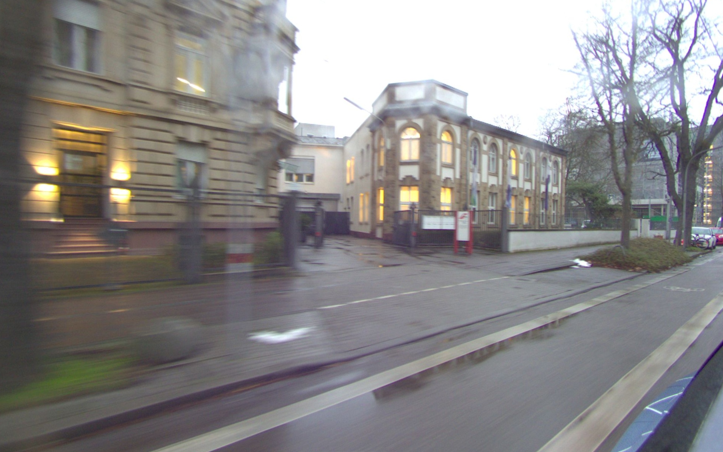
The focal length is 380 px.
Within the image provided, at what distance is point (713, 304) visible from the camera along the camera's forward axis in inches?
288

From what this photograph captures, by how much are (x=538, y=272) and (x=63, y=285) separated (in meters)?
12.4

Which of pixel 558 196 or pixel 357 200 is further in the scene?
pixel 558 196

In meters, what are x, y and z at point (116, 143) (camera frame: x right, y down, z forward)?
(-7.95, -2.57, 12.05)

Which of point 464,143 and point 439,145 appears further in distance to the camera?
point 464,143

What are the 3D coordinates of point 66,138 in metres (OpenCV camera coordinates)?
(-10.13, -2.88, 12.76)

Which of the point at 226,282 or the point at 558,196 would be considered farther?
the point at 558,196

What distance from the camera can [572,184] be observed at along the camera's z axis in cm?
3933

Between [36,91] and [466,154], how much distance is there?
23.9 metres

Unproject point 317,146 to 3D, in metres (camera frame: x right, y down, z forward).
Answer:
(-4.49, -7.81, 38.18)

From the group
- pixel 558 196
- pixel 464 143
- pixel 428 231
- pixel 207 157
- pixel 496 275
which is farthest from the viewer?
pixel 558 196

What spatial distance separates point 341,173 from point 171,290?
3220 centimetres

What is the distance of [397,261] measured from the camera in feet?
42.1

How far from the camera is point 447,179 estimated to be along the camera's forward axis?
77.5 feet

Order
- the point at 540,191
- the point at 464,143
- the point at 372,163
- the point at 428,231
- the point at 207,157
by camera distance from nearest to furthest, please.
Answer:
the point at 207,157 → the point at 428,231 → the point at 464,143 → the point at 372,163 → the point at 540,191

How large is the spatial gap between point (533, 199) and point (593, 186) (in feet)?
41.4

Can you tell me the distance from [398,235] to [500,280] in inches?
420

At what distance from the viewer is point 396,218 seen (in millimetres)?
20791

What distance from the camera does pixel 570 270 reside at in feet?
42.2

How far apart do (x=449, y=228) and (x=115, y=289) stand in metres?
15.8

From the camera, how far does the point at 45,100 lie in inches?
137

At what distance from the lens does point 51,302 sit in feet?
20.2

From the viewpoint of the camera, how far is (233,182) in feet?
47.3
